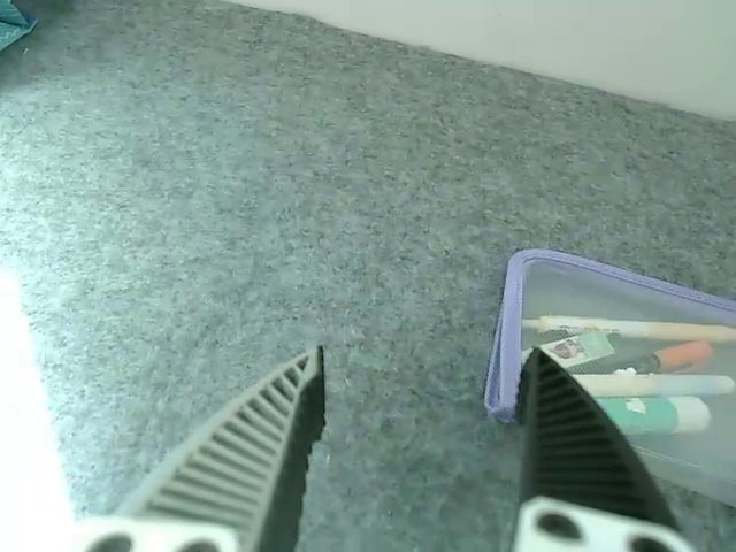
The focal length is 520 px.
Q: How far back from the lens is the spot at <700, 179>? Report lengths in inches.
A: Roughly 16.4 inches from the viewpoint.
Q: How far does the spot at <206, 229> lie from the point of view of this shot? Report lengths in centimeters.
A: Close to 31.6 centimeters.
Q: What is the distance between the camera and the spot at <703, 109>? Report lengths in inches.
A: The spot at <703, 109> sits about 18.3 inches away.
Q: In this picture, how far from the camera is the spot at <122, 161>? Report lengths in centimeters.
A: Roughly 33.5 centimeters.
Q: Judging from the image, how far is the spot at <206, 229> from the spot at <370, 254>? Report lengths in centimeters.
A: They're about 10.2 centimeters apart.
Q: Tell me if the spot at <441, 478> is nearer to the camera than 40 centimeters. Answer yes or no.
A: yes
